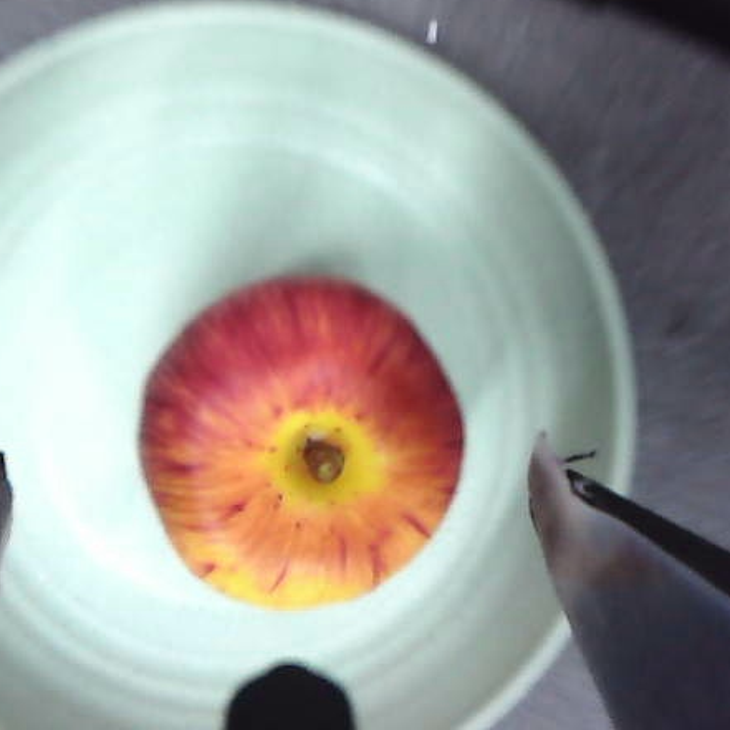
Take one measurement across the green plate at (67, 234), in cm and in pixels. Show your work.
True span: about 18.6 cm
Edges: (225, 2), (225, 699)
Apparent span = 699 - 2 = 697 px
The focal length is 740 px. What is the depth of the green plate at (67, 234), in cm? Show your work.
Distance = focal length * true span / apparent span = 740 * 18.6 / 697 = 19.7 cm
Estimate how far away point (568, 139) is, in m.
0.21
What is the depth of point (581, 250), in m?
0.20
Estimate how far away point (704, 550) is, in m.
0.10
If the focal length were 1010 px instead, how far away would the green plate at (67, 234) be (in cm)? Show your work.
Distance = focal length * true span / apparent span = 1010 * 18.6 / 697 = 27.0 cm
